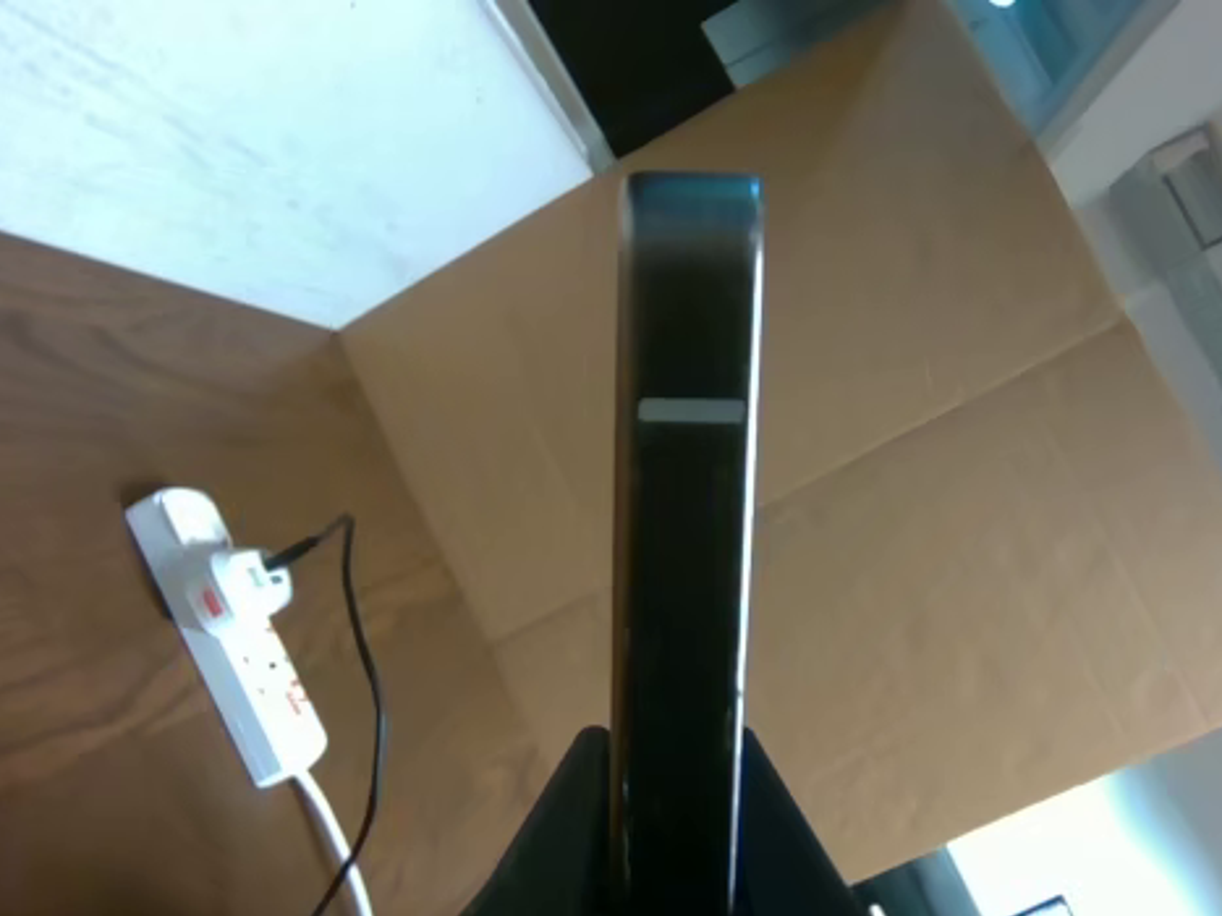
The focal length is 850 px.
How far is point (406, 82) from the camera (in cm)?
65.4
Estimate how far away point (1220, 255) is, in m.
3.18
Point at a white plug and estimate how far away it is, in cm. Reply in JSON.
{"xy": [226, 592], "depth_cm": 54.0}
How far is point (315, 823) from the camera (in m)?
0.59
